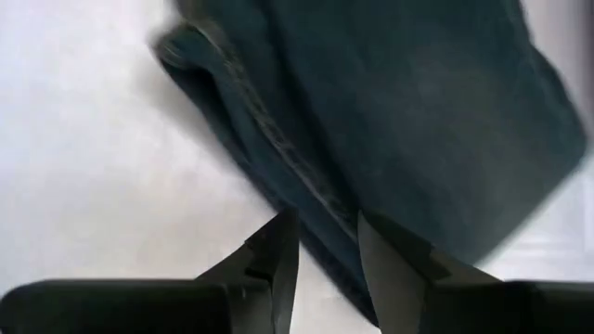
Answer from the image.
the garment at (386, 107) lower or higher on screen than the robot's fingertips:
higher
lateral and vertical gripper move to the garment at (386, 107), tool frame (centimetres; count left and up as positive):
[-4.5, 2.5]
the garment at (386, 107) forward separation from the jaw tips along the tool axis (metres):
0.095
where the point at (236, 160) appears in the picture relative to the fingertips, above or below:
above
